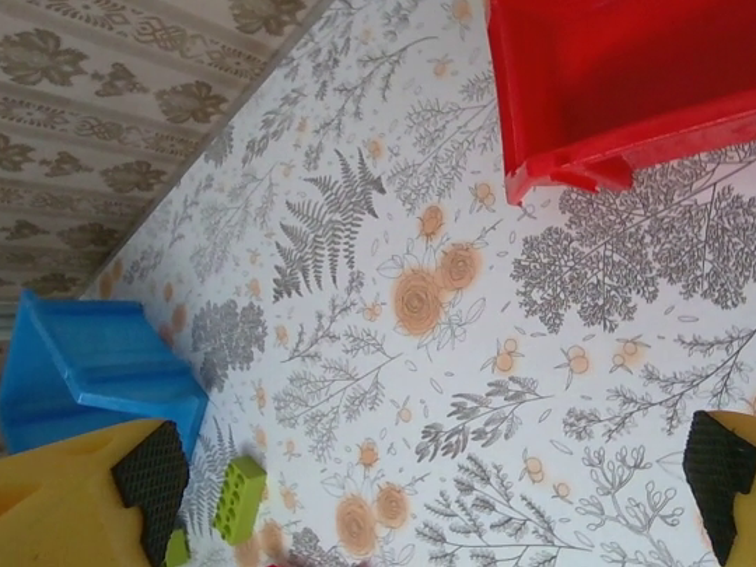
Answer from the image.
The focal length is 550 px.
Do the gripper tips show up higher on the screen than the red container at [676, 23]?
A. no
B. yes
A. no
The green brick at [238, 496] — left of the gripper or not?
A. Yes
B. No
A. Yes
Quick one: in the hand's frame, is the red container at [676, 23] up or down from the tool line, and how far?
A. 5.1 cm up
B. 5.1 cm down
A. 5.1 cm up
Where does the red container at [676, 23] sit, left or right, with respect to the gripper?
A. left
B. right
B. right
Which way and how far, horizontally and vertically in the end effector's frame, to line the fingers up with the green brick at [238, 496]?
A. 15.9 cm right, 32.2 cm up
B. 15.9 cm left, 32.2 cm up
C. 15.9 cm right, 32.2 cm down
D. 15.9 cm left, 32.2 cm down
D. 15.9 cm left, 32.2 cm down
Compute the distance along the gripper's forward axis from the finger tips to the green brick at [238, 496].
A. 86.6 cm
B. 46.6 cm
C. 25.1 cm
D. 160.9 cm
C. 25.1 cm
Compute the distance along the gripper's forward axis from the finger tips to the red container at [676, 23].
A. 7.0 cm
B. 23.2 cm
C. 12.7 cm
B. 23.2 cm
